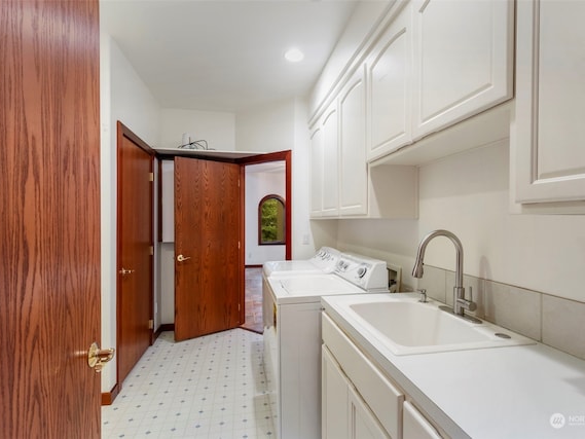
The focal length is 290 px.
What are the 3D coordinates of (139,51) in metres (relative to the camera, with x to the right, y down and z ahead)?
(-1.19, -1.30, 2.29)

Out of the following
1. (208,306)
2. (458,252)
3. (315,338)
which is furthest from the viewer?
(208,306)

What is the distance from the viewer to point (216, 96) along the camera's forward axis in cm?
303

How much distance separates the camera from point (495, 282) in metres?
1.09

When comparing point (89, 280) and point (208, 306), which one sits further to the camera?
point (208, 306)

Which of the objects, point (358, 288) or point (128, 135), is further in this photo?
point (128, 135)

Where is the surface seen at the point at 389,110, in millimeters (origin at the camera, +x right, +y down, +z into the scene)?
(443, -499, 1325)

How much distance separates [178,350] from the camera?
289cm

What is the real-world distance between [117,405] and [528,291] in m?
2.50

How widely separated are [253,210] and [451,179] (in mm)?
5768

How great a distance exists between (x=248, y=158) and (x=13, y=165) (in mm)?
2890

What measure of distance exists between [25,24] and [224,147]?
2978 millimetres

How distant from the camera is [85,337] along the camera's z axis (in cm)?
80

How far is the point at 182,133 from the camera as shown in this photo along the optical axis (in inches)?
134

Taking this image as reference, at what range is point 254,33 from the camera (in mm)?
2036

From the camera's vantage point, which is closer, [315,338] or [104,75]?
[315,338]

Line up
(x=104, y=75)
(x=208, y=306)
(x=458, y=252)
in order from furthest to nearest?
(x=208, y=306), (x=104, y=75), (x=458, y=252)

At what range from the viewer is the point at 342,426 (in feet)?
3.86

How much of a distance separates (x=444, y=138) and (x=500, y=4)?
40 centimetres

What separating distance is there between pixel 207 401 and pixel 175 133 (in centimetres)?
273

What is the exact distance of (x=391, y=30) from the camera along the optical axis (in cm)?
131

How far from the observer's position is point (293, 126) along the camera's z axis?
2989mm

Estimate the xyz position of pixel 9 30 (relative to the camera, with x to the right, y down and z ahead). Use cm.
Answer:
(-48, -32, 50)
